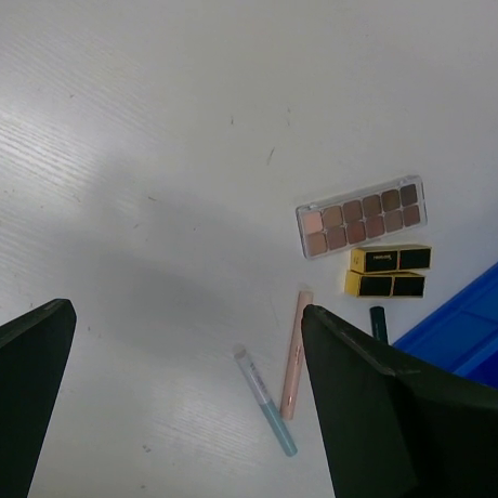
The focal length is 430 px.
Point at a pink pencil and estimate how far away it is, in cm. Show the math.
Pixel: (295, 362)
Endpoints: (285, 419), (306, 291)
Size in pixels = sqrt((306 - 285)^2 + (419 - 291)^2) = 130 px
Physical size ≈ 13.1 cm
Depth = focal length * physical size / size in pixels = 430 * 13.1 / 130 = 43.3 cm
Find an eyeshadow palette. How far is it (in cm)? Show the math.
Pixel: (365, 215)
Endpoints: (355, 191), (369, 241)
Size in pixels = sqrt((369 - 355)^2 + (241 - 191)^2) = 52 px
Physical size ≈ 5.0 cm
Depth = focal length * physical size / size in pixels = 430 * 5.0 / 52 = 41.3 cm
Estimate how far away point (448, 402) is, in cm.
6.6
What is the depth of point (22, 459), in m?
0.110
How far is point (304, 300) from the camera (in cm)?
41.0
